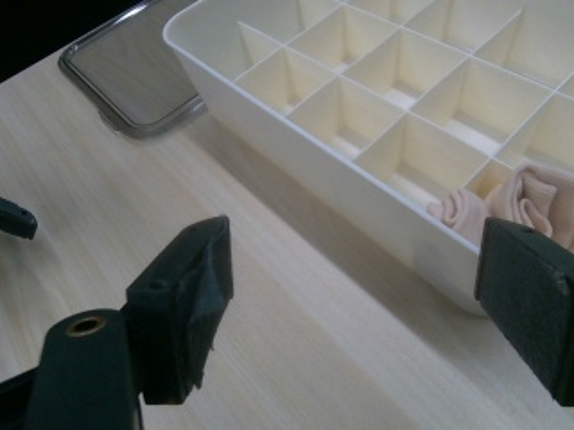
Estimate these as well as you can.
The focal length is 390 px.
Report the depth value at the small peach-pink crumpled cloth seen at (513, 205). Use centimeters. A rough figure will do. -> 17 centimeters.
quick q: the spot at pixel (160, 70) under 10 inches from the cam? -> No.
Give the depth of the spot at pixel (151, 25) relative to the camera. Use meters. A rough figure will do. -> 0.43 meters.
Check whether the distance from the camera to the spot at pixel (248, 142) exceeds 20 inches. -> No.
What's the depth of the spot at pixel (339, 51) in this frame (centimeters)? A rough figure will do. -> 33 centimeters.
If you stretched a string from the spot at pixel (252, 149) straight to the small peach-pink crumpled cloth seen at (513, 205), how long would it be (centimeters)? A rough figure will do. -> 19 centimeters.
